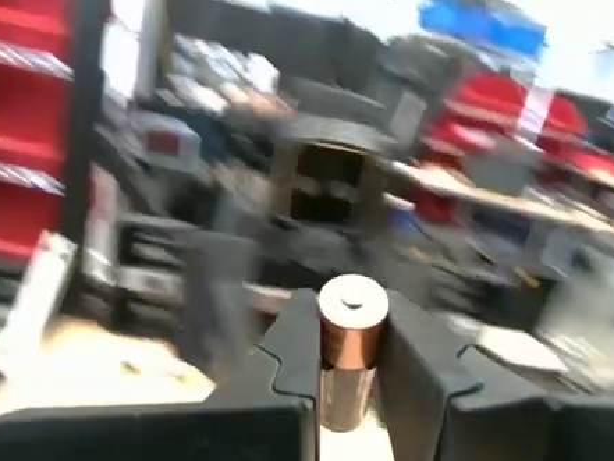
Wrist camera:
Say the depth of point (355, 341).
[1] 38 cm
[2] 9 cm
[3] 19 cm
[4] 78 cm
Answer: [2] 9 cm
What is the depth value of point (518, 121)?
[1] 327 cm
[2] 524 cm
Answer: [1] 327 cm
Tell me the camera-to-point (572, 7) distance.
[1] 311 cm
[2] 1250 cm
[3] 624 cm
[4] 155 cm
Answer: [1] 311 cm
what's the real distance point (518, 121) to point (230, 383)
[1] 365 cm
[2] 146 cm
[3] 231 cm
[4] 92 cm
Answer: [1] 365 cm
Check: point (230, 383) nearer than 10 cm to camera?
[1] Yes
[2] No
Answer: [1] Yes
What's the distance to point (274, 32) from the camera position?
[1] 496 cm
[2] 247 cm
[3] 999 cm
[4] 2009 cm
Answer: [2] 247 cm
